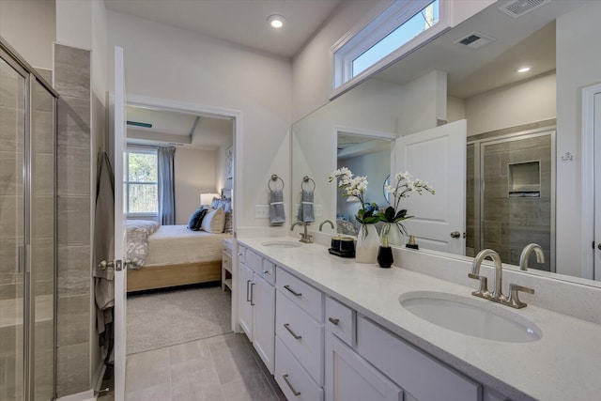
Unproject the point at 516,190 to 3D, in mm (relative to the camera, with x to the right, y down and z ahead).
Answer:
(844, -40, 1071)

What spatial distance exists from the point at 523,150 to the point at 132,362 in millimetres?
2750

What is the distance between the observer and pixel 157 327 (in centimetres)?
263

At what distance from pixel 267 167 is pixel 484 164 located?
74.9 inches

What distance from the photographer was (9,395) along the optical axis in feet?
4.42

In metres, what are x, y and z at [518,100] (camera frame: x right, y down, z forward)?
(0.86, -0.39, 1.08)

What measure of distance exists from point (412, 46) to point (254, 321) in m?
2.06

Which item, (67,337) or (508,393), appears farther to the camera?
(67,337)

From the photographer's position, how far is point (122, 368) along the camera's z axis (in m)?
1.53

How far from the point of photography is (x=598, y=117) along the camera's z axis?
872mm

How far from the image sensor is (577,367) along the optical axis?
1.95ft

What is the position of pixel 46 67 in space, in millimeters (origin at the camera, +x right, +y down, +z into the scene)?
(-2031, -1066, 2197)

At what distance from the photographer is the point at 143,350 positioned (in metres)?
2.24

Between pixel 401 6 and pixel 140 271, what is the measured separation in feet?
12.1

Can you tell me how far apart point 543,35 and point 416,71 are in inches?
22.7

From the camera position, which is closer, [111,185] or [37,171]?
[37,171]

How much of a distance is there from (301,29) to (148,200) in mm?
5670

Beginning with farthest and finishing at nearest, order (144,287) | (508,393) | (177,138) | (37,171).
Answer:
(177,138) → (144,287) → (37,171) → (508,393)

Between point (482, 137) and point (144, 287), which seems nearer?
point (482, 137)

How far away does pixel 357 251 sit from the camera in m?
1.66

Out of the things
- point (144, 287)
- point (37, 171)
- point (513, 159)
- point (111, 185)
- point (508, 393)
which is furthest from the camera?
point (144, 287)

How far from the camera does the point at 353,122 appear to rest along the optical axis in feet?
6.72

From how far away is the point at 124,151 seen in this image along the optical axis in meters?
1.65
